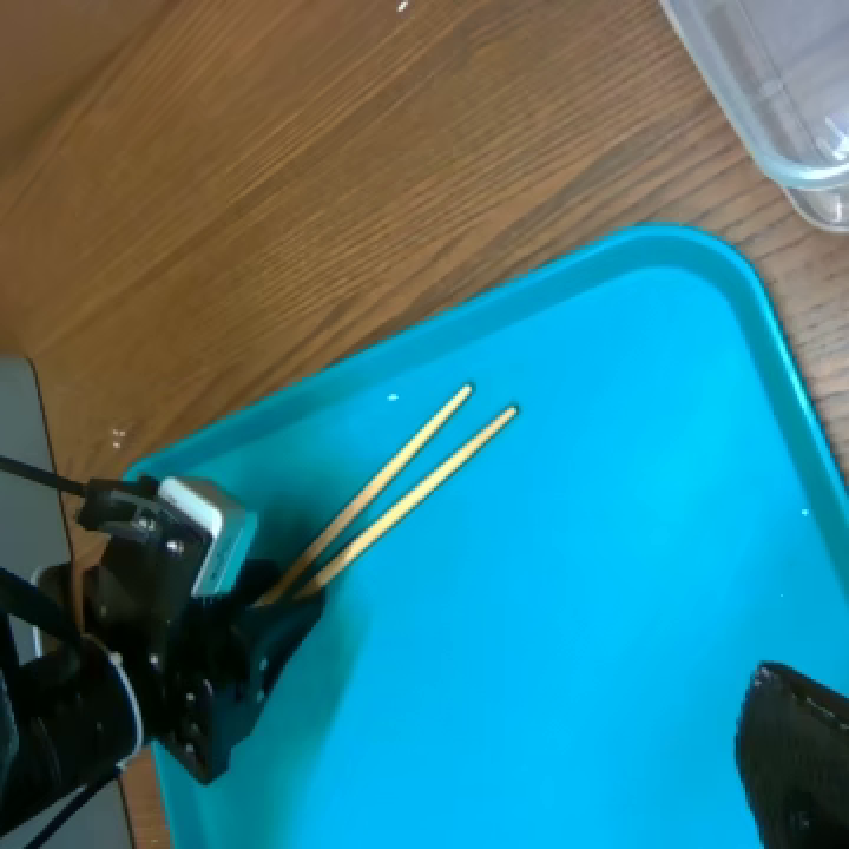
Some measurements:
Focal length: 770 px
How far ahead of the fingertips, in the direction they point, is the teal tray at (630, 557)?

20.6 centimetres

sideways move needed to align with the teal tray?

Right by 11.1 centimetres

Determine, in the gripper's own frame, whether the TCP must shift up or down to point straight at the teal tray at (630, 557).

Down

